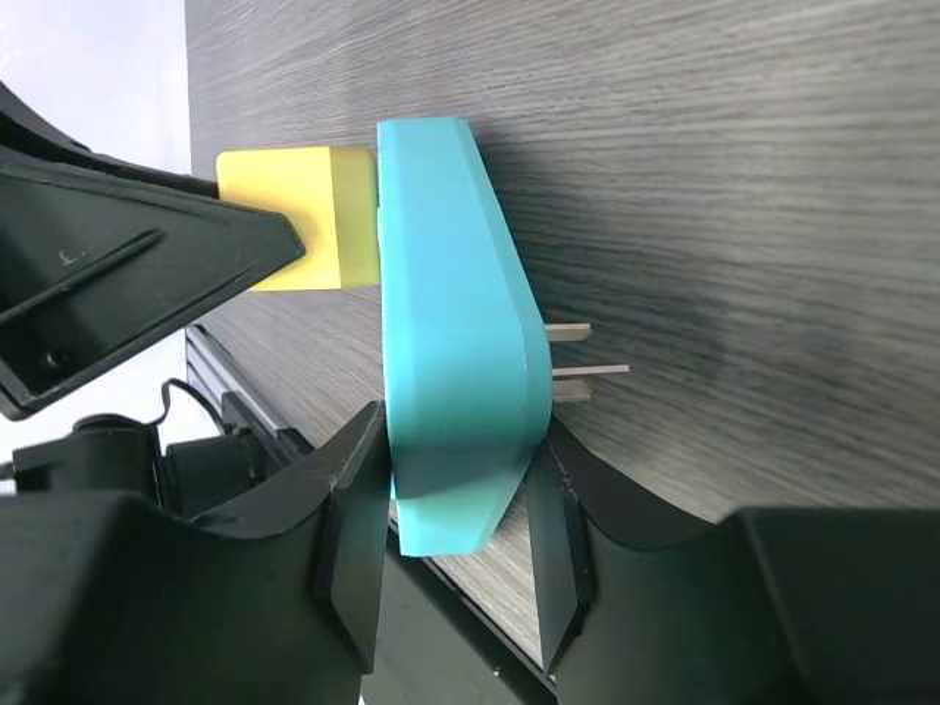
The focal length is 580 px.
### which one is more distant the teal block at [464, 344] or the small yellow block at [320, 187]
small yellow block

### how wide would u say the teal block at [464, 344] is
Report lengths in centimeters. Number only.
3.0

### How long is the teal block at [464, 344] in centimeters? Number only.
13.1

